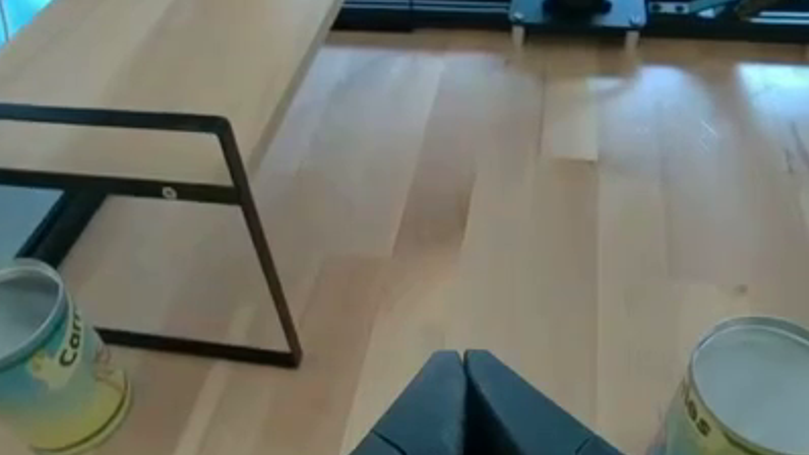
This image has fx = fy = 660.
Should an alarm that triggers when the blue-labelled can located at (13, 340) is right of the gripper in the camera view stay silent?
yes
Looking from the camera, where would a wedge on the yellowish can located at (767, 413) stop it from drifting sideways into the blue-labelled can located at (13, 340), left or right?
left
